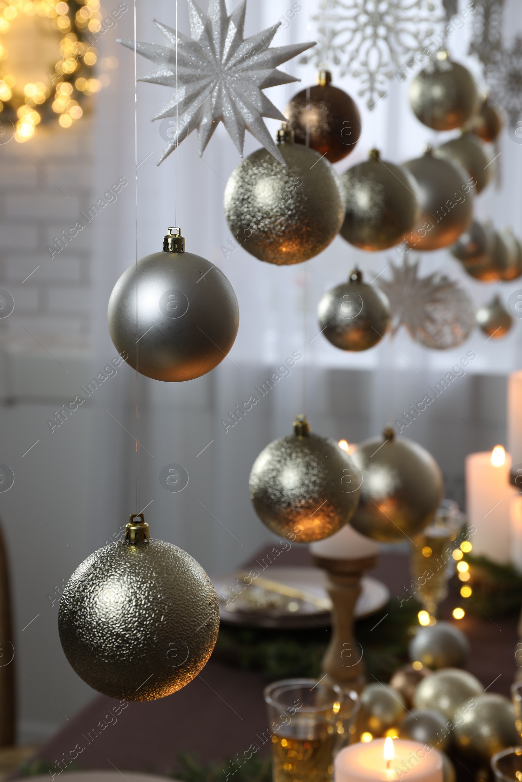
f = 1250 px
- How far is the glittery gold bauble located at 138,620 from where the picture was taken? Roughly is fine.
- Approx. 49 cm
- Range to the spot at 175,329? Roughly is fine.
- Approx. 50 cm
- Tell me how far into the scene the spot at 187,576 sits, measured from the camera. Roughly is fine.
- Approx. 50 cm
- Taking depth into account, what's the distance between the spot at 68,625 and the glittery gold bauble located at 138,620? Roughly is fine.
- Approx. 3 cm
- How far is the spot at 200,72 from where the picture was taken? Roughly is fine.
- Approx. 57 cm
